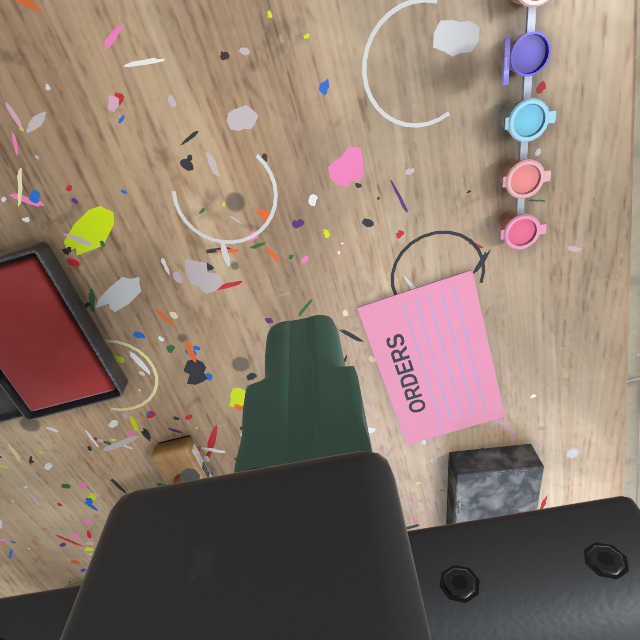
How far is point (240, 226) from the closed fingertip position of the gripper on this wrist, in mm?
165

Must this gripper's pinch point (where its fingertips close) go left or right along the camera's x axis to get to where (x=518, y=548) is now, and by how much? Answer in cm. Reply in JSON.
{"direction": "right", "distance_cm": 2.9}

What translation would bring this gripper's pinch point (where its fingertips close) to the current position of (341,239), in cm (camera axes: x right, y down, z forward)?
(1.7, -6.0, 15.0)

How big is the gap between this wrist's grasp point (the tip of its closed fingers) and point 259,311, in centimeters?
17.7

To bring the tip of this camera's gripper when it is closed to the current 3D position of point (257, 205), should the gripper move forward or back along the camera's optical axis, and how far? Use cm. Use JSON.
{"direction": "forward", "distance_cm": 13.8}

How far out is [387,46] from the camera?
0.847 ft

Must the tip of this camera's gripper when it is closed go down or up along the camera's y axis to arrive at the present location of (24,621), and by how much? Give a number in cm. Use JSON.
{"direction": "down", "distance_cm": 3.0}

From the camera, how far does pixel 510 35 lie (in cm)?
23.2

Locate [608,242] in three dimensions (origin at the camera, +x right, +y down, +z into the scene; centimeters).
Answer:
(17.9, -4.8, 31.6)

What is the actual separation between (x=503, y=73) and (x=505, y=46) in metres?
0.01

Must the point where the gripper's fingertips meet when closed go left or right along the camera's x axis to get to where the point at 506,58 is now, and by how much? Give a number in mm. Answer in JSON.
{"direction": "right", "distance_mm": 87}

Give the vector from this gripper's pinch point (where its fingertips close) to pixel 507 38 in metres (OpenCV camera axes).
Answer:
(0.089, -0.139, 0.073)

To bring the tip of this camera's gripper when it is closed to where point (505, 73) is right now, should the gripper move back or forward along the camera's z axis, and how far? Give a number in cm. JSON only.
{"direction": "forward", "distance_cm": 7.6}

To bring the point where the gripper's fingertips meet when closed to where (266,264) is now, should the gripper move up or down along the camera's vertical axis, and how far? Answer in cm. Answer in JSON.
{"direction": "up", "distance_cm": 4.6}

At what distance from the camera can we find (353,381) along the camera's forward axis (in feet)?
0.39

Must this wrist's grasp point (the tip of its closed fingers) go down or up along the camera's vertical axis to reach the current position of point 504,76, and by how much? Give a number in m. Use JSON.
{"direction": "up", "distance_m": 0.124}

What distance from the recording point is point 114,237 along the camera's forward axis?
302 mm

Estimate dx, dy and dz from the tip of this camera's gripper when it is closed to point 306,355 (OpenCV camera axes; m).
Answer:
(0.000, -0.002, -0.025)
